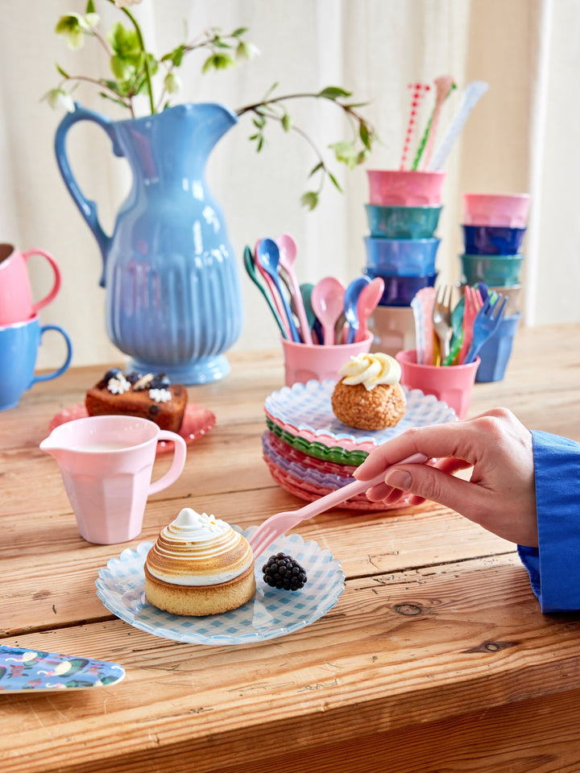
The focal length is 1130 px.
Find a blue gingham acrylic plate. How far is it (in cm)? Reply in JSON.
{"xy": [234, 622], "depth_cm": 71.1}
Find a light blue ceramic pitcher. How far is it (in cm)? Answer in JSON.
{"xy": [166, 243], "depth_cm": 111.8}
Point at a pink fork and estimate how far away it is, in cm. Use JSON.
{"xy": [316, 508], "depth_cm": 74.9}
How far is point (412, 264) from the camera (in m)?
1.15
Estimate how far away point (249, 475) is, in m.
0.92
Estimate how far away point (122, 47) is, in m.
1.10
